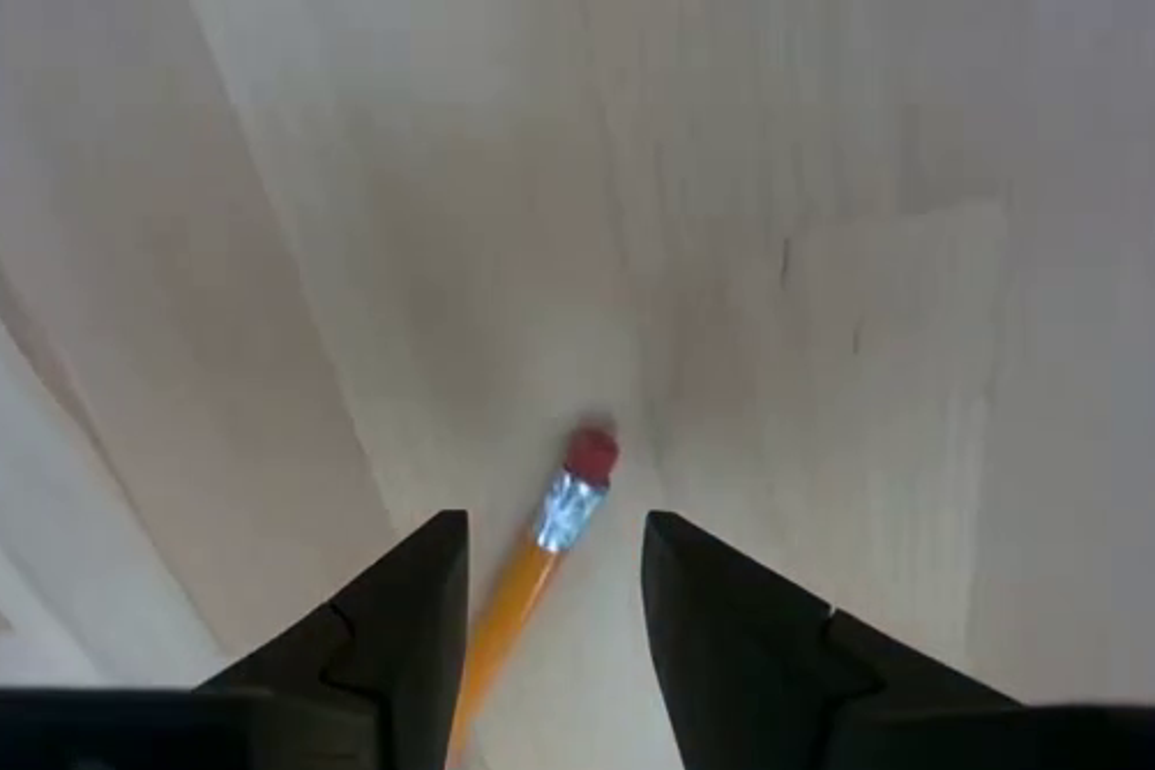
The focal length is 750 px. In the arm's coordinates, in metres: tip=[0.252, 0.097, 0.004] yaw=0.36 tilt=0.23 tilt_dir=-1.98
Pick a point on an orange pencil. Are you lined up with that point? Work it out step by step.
Orange pencil: pixel (540, 559)
Going straight down, the gripper lands at: (565, 502)
Error right in the image ≈ -0.004 m
Error up in the image ≈ -0.013 m
Image right, in the arm's axes = (cos(yaw), sin(yaw)) = (cos(0.36), sin(0.36)) = (0.936, 0.352)
Image up, in the arm's axes = (-sin(yaw), cos(yaw)) = (-0.352, 0.936)
Move = error right × image right + error up × image up = -0.004 × (0.936, 0.352) + (-0.013) × (-0.352, 0.936) = (0.001, -0.014) m
Goal = tip + move = (0.252, 0.097) + (0.001, -0.014) = (0.253, 0.083) m
Distance to move = √(0.001² + (-0.014)²) = 0.014 m
Lined up (within 0.02 m)? 0.014 < 0.02, so yes
